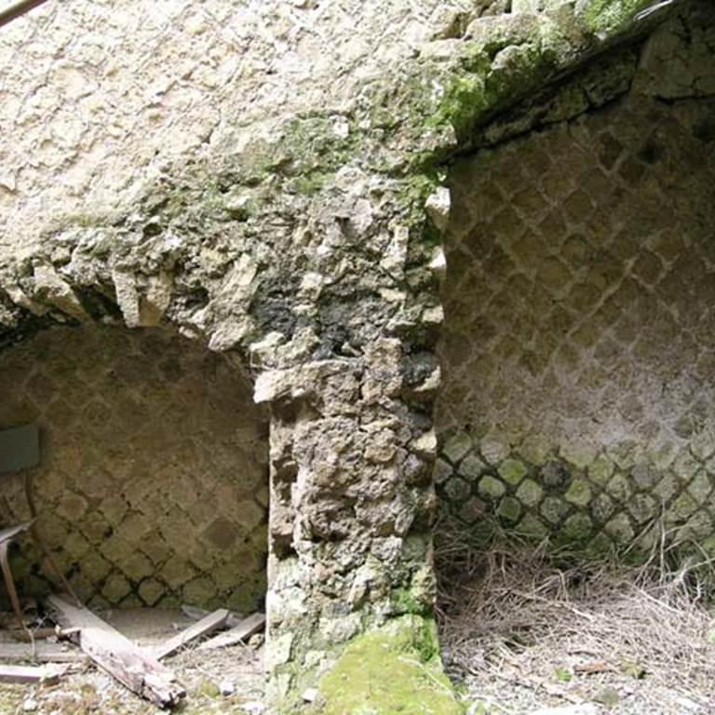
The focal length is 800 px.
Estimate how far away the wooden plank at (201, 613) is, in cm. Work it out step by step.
Opposite edges: (180, 609), (244, 618)
Actual size ≈ 29.7 cm
Size in pixels = sqrt((244 - 180)^2 + (618 - 609)^2) = 65 px
Depth = focal length * actual size / size in pixels = 800 * 29.7 / 65 = 365.5 cm
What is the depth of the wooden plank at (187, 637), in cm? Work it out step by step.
Opposite edges: (155, 657), (229, 612)
Actual size ≈ 37.6 cm
Size in pixels = sqrt((229 - 155)^2 + (657 - 612)^2) = 87 px
Depth = focal length * actual size / size in pixels = 800 * 37.6 / 87 = 345.7 cm
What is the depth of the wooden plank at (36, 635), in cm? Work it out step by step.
Opposite edges: (13, 635), (55, 632)
Actual size ≈ 18.7 cm
Size in pixels = sqrt((55 - 13)^2 + (635 - 632)^2) = 42 px
Depth = focal length * actual size / size in pixels = 800 * 18.7 / 42 = 356.2 cm
